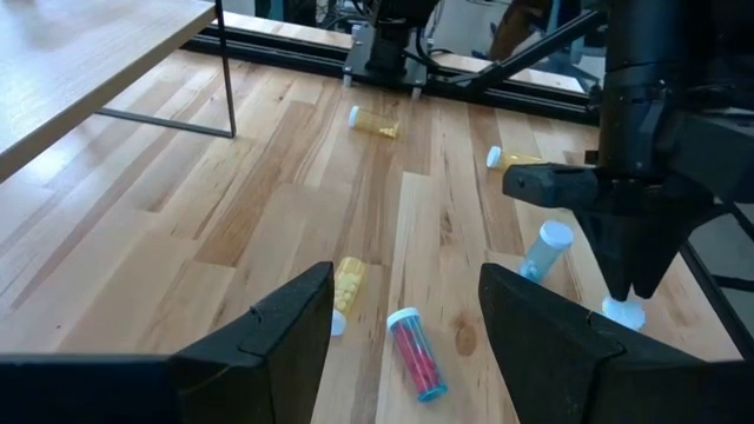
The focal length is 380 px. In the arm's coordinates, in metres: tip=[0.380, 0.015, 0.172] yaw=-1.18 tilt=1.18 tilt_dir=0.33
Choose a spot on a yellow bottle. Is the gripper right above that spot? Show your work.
Yellow bottle: pixel (351, 269)
Where the gripper would land: below the image
Gap right in the image ≈ -0.010 m
Gap up in the image ≈ 0.146 m
Image right, in the arm's axes = (cos(yaw), sin(yaw)) = (cos(-1.18), sin(-1.18)) = (0.381, -0.925)
Image up, in the arm's axes = (-sin(yaw), cos(yaw)) = (0.925, 0.381)
Move = gap right * image right + gap up * image up = -0.010 * (0.381, -0.925) + 0.146 * (0.925, 0.381) = (0.131, 0.065) m
New position = tip + move = (0.380, 0.015) + (0.131, 0.065) = (0.511, 0.080) m
Length of the move = sqrt(0.131^2 + 0.065^2) = 0.146 m
Lined up (within 0.02 m)? 0.146 >= 0.02, so no
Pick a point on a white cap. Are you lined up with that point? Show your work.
White cap: pixel (556, 233)
Where the gripper would land: below the image
Gap right in the image ≈ 0.155 m
Gap up in the image ≈ 0.153 m
Image right, in the arm's axes = (cos(yaw), sin(yaw)) = (cos(-1.18), sin(-1.18)) = (0.381, -0.925)
Image up, in the arm's axes = (-sin(yaw), cos(yaw)) = (0.925, 0.381)
Move = gap right * image right + gap up * image up = 0.155 * (0.381, -0.925) + 0.153 * (0.925, 0.381) = (0.201, -0.085) m
New position = tip + move = (0.380, 0.015) + (0.201, -0.085) = (0.581, -0.070) m
Length of the move = sqrt(0.201^2 + (-0.085)^2) = 0.218 m
Lined up (within 0.02 m)? 0.218 >= 0.02, so no
